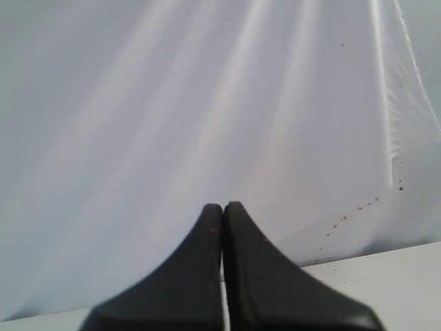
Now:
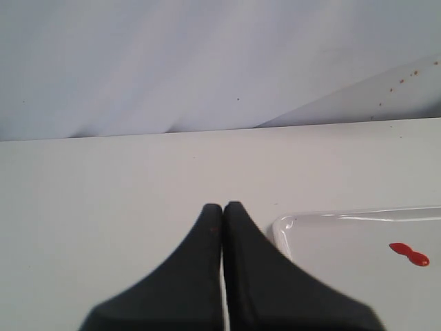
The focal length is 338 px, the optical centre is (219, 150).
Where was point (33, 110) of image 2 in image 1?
out of view
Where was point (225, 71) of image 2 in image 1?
[176, 233]
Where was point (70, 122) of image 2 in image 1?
[13, 302]
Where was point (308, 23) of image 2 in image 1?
[245, 187]
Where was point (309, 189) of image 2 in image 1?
out of view
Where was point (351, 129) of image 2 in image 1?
hidden
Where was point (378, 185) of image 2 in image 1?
out of view
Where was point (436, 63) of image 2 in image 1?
[360, 208]
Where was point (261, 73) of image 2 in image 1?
hidden
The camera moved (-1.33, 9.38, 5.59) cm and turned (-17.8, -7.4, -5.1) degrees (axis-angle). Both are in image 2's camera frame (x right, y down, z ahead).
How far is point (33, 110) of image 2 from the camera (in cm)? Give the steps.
Same point in image 1: out of view, so can't triangulate
Depth by eye ≈ 67.0 cm
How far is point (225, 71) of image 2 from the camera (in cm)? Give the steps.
Same point in image 1: (176, 233)
Lens distortion: small
Corrected for the turn = (176, 233) rotated by (17.8, 7.4, 5.1) degrees = (218, 124)
Parallax in y = 124 - 71 = 53 px
Pixels from centre = 124 - 150 = -26 px
Depth = (focal length * move down - pixels from centre * move ahead) / parallax = (338 * 9.38 - (-26) * 5.59) / 53 = (3170.44 - (-145.34)) / 53 = 3315.78 / 53 = 62.6 cm
